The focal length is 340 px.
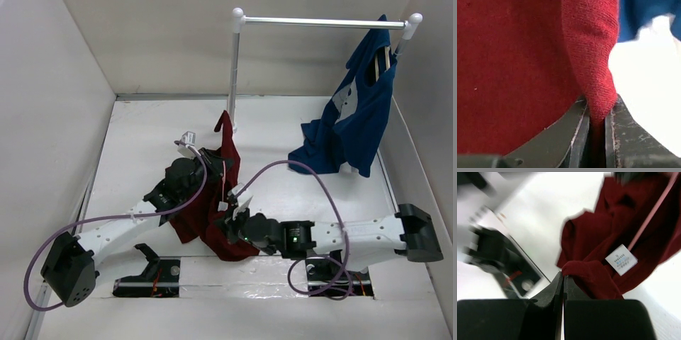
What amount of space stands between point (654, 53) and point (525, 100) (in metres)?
0.53

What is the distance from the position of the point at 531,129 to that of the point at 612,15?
63 millimetres

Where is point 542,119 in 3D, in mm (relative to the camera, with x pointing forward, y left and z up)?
(153, 11, -16)

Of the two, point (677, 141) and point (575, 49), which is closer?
point (575, 49)

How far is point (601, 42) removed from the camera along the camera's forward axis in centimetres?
12.7

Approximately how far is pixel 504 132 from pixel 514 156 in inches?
3.30

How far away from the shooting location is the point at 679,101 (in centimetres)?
69.8

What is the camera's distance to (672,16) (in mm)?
555

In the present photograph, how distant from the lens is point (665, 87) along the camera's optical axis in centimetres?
66.0

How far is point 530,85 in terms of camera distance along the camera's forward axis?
159mm

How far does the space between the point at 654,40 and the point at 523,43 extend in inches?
20.89

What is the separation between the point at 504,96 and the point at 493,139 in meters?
0.02

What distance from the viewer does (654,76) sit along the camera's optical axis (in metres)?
0.63

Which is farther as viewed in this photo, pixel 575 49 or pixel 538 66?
pixel 538 66

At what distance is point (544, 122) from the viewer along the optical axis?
15.3cm

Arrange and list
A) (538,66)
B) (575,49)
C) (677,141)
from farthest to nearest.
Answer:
(677,141) > (538,66) > (575,49)

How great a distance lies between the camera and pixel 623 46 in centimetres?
56.7

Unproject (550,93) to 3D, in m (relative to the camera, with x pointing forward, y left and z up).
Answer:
(0.154, 0.008, -0.004)

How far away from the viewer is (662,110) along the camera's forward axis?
63.5 cm

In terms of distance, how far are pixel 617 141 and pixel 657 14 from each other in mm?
516

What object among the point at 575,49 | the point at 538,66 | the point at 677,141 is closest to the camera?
the point at 575,49

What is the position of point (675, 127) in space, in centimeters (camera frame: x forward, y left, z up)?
(66.3, -21.5, -8.8)
